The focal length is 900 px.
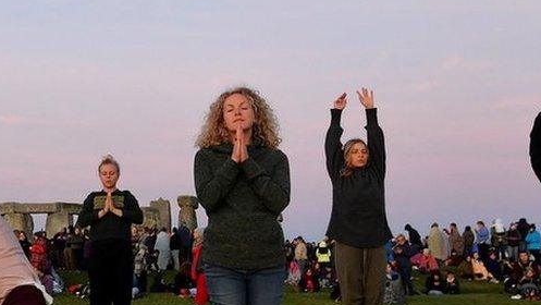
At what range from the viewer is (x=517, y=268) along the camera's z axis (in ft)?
105

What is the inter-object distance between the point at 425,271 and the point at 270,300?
32.9m

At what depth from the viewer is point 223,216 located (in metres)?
6.36

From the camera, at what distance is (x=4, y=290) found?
499 centimetres

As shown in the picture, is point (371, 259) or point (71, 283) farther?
point (71, 283)

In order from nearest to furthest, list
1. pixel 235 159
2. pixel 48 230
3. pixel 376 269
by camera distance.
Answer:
1. pixel 235 159
2. pixel 376 269
3. pixel 48 230

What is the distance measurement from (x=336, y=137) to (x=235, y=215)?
15.1 feet

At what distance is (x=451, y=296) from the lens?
98.1 ft

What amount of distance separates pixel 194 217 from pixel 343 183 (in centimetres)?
4184

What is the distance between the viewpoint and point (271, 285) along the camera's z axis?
6242 millimetres

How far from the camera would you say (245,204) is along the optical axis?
635 centimetres

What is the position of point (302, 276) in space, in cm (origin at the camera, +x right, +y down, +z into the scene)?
(118, 467, 3420)

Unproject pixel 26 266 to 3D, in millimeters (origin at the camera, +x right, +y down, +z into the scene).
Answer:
(-1425, 665, 5142)

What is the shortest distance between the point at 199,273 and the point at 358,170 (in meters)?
16.3

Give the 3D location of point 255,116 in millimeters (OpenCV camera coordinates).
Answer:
(-116, -266, 6669)

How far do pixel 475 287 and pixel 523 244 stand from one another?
5165 millimetres

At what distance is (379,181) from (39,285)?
6571mm

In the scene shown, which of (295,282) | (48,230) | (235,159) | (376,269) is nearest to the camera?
(235,159)

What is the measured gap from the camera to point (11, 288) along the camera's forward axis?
16.4 feet

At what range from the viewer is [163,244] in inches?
1467

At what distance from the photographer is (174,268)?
38.8m

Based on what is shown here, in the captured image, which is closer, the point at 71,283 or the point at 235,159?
the point at 235,159
